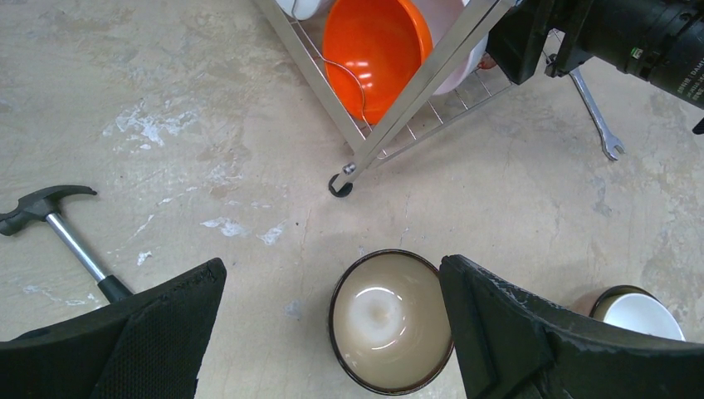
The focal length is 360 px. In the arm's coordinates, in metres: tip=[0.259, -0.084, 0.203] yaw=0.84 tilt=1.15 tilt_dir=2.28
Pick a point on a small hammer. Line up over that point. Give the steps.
Small hammer: pixel (37, 208)
Going straight down, the gripper lands at: (285, 290)
Gap right in the image ≈ -0.192 m
Gap up in the image ≈ 0.054 m
Image right, in the arm's axes = (cos(yaw), sin(yaw)) = (cos(0.84), sin(0.84)) = (0.667, 0.745)
Image up, in the arm's axes = (-sin(yaw), cos(yaw)) = (-0.745, 0.667)
Move = gap right * image right + gap up * image up = -0.192 * (0.667, 0.745) + 0.054 * (-0.745, 0.667) = (-0.168, -0.107) m
Goal = tip + move = (0.259, -0.084) + (-0.168, -0.107) = (0.091, -0.191) m
Length of the move = sqrt((-0.168)^2 + (-0.107)^2) = 0.199 m
Lined up already (within 0.02 m)? 0.199 >= 0.02, so no
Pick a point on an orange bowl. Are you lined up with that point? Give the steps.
Orange bowl: pixel (377, 41)
Going straight down, the gripper lands at: (285, 290)
Gap right in the image ≈ 0.055 m
Gap up in the image ≈ 0.209 m
Image right, in the arm's axes = (cos(yaw), sin(yaw)) = (cos(0.84), sin(0.84)) = (0.667, 0.745)
Image up, in the arm's axes = (-sin(yaw), cos(yaw)) = (-0.745, 0.667)
Move = gap right * image right + gap up * image up = 0.055 * (0.667, 0.745) + 0.209 * (-0.745, 0.667) = (-0.119, 0.180) m
Goal = tip + move = (0.259, -0.084) + (-0.119, 0.180) = (0.140, 0.096) m
Length of the move = sqrt((-0.119)^2 + 0.180^2) = 0.216 m
Lined up (within 0.02 m)? 0.216 >= 0.02, so no
